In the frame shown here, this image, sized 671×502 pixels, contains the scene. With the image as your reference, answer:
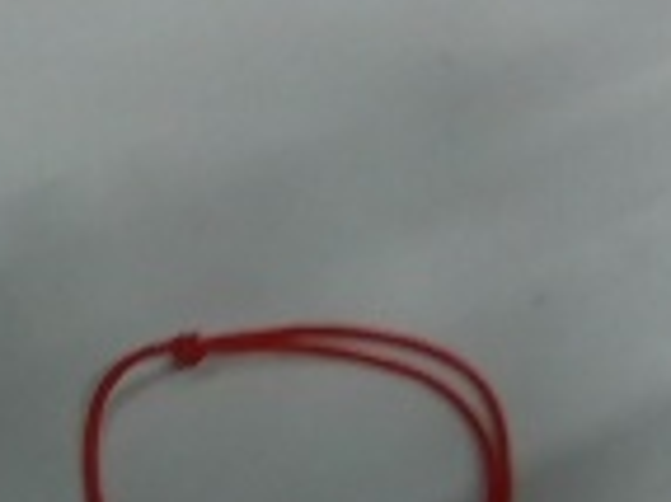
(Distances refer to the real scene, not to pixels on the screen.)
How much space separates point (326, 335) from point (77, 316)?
3.4 cm

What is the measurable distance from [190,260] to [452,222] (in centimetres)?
3.8

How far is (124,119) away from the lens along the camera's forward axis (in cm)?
15.1

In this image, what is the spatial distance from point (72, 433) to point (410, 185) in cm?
5.8

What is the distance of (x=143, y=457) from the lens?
13.3cm

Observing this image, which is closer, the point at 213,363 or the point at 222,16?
the point at 213,363

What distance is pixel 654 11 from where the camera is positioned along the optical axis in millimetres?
162

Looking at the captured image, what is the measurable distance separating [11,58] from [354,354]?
7.0 centimetres

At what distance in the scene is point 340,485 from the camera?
132 millimetres

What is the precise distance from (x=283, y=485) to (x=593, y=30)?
8.5cm

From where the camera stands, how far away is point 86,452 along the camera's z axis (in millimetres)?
133

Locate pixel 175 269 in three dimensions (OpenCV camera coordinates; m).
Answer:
(-0.022, 0.002, 0.143)

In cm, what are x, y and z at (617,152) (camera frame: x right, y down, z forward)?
(4.1, -1.5, 15.2)

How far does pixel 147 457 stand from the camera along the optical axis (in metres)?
0.133

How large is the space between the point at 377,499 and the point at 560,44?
7.5 cm

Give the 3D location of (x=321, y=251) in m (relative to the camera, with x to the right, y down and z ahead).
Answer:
(-0.002, 0.000, 0.144)

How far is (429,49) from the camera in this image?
158 millimetres

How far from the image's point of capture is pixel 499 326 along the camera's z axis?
0.141 meters

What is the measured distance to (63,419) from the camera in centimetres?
13.4
